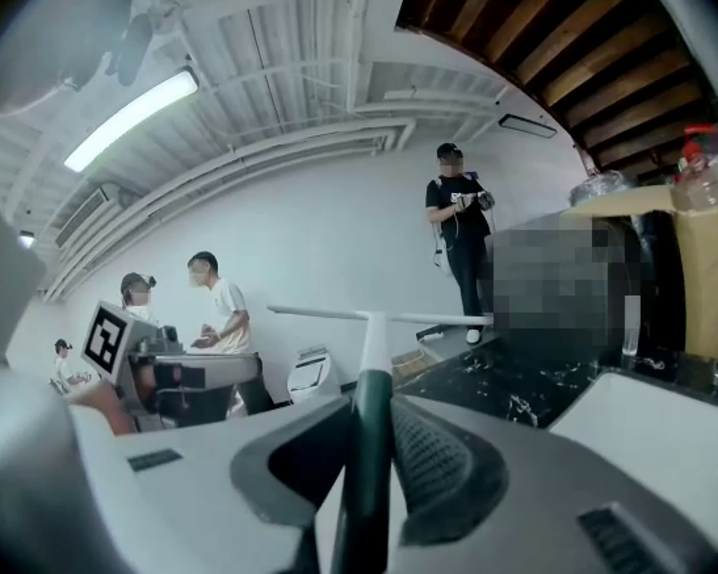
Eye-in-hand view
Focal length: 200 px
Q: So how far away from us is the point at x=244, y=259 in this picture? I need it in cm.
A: 196.4 cm
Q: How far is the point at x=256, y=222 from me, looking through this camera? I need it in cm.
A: 198.3 cm
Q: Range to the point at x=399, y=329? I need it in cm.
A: 211.2 cm
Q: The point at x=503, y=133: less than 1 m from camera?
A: no
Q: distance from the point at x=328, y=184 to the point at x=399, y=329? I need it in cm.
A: 177.3 cm
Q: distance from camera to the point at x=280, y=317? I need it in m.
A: 1.980 m
